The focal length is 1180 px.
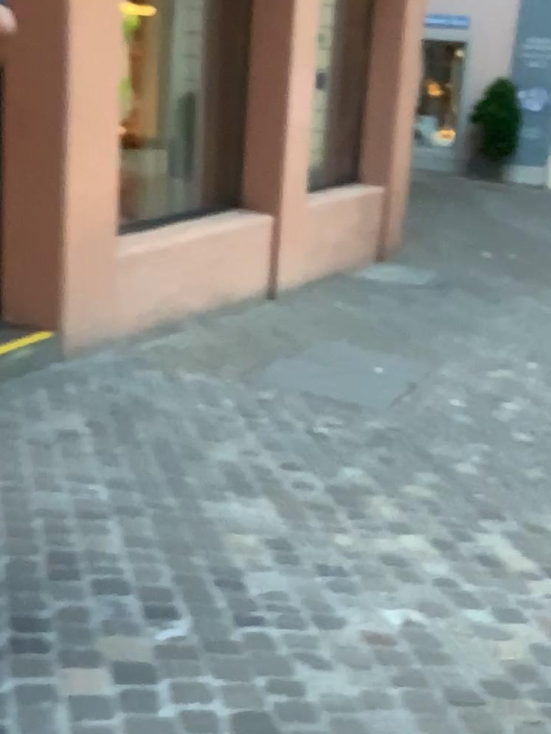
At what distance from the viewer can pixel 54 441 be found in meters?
3.93

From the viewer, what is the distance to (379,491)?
3.96 metres

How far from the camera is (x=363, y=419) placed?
474cm

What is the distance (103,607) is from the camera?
2767mm

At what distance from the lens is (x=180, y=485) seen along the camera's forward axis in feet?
12.1

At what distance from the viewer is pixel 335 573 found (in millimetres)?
3210

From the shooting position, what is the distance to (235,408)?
4.60 metres

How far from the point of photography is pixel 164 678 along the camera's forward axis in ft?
8.09

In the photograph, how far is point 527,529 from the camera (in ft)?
12.6
